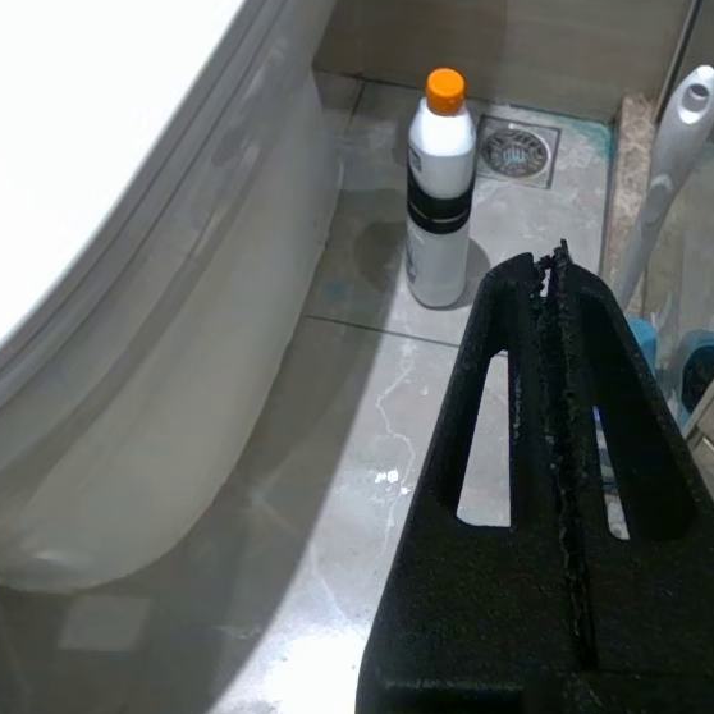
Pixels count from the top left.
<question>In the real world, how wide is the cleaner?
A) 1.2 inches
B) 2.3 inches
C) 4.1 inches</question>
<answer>B</answer>
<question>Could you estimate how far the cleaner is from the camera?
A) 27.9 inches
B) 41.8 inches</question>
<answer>A</answer>
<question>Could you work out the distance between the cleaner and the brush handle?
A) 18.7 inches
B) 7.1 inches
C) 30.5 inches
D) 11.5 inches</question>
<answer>D</answer>
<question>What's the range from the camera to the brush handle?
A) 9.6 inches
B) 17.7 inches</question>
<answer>B</answer>
